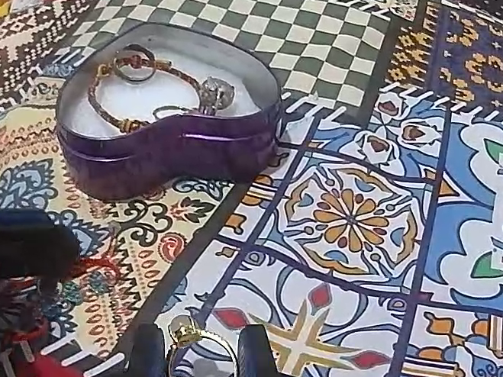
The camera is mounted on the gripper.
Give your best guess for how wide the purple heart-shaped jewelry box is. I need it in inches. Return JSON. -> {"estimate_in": 3.9}
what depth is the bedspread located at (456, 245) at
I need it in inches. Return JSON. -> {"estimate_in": 6.9}
